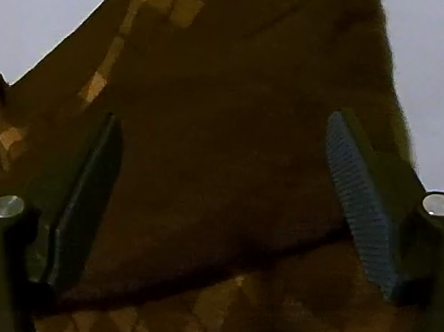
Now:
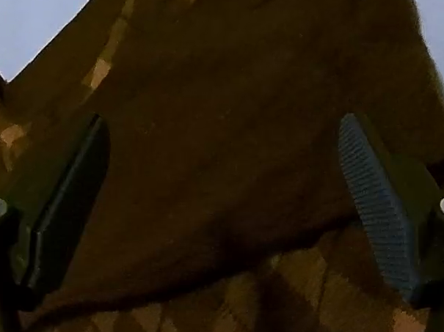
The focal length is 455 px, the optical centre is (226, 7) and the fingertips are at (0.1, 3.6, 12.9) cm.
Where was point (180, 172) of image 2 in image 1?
[162, 187]
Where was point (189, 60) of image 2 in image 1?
[178, 83]
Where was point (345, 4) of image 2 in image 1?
[326, 42]
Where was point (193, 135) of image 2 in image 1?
[177, 154]
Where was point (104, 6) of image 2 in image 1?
[104, 22]
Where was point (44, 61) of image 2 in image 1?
[45, 69]
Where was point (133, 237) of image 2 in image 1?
[116, 244]
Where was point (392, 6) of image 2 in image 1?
[369, 52]
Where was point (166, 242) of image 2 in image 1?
[145, 251]
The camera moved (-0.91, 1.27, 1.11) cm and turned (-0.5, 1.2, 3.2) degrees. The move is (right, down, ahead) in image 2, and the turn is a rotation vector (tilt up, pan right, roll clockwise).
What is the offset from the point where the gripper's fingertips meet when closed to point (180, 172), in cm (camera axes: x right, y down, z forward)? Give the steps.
Match in image 1: (162, 187)
Lens distortion: too large to triangulate
Depth by eye ≈ 18.4 cm
Right of the camera ≈ -2.0 cm
Down from the camera ≈ 7.1 cm
From the fingertips = (right, down, depth) - fingertips = (-2.0, 7.1, 18.4) - (0.1, 3.6, 12.9) = (-2.1, 3.5, 5.5) cm
Between the fingers? no
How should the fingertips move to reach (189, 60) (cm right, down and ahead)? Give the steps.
Match in image 1: (178, 83)
Lens distortion: small
With the camera's turn undone = (178, 83) rotated by (0.5, -1.2, -3.2) degrees = (173, 82)
Parallax in y = 82 - 60 = 22 px
Pixels from centre = 82 - 7 = 75 px
Depth = (focal length * move down - pixels from centre * move ahead) / parallax = (455 * 1.27 - 75 * 1.11) / 22 = (577.85 - 83.25) / 22 = 494.6 / 22 = 22.5 cm
Right of the camera = (x - centre x) * depth / focal length = (189 - 226) * 22.5 / 455 = -1.8 cm
Down from the camera = (y - centre y) * depth / focal length = (60 - 7) * 22.5 / 455 = 2.6 cm
From the fingertips = (right, down, depth) - fingertips = (-1.8, 2.6, 22.5) - (0.1, 3.6, 12.9) = (-1.9, -1.0, 9.6) cm
Between the fingers? no
